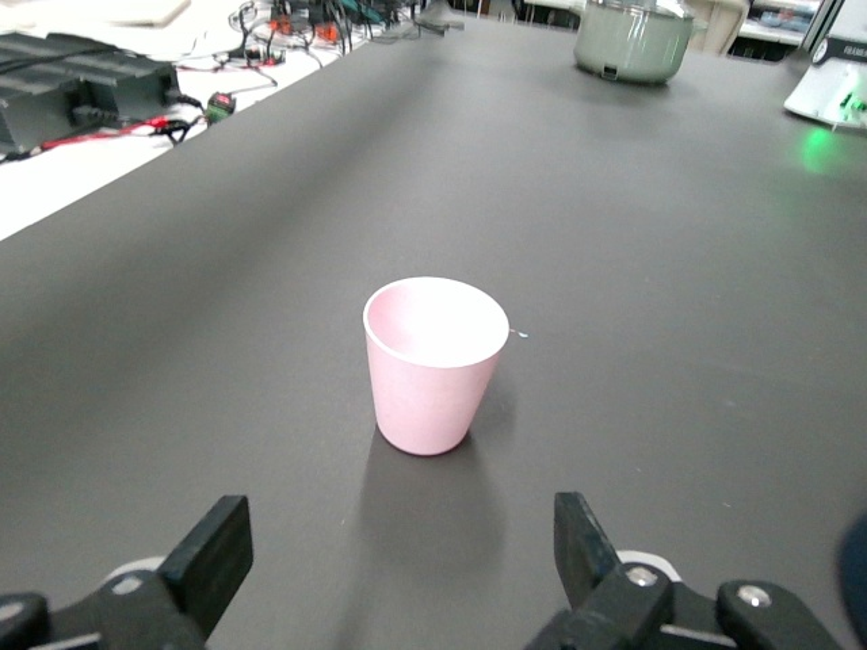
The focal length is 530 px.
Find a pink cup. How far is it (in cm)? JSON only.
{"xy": [438, 332], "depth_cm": 31.5}
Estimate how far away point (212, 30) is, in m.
1.122
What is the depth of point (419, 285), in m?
0.302
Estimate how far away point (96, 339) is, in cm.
34.8
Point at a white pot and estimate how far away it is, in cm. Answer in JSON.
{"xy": [627, 41], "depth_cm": 110.4}
